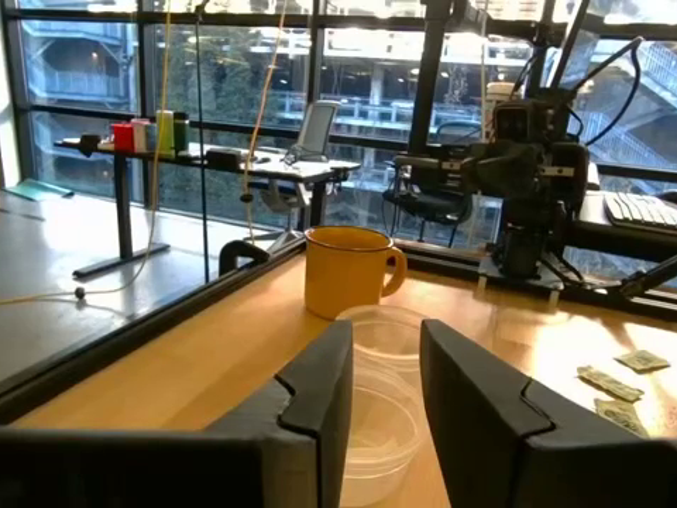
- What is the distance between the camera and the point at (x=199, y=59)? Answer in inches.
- 126.0 in
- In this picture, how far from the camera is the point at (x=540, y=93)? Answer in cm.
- 62.3 cm
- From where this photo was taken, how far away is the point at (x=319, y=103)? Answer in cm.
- 264.2 cm
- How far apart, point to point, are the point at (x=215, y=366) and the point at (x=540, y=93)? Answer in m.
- 0.544 m
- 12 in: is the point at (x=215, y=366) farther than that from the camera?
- yes
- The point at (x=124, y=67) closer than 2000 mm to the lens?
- no
